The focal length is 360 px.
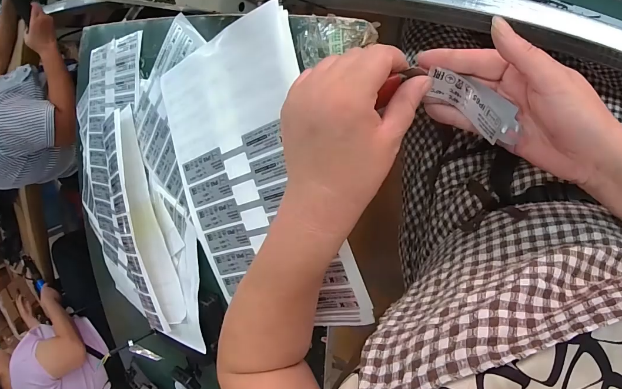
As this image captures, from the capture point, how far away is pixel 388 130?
0.220 metres

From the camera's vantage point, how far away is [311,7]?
445 millimetres

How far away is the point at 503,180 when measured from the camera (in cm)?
31.5

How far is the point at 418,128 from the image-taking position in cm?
44.9

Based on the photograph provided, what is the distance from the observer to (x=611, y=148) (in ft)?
0.512

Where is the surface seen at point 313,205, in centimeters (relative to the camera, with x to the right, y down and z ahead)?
(0.2, 0.7, 22.8)

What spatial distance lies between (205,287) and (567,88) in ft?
1.461

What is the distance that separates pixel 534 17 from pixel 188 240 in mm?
453

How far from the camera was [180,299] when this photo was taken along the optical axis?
18.13 inches

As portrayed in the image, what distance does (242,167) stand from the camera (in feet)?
1.198

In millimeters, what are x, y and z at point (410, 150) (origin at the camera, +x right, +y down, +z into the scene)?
(131, -58, 462)

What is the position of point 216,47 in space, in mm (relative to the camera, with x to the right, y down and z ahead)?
(-107, -148, 349)

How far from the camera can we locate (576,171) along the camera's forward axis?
0.182 meters

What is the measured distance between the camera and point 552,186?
0.276 m
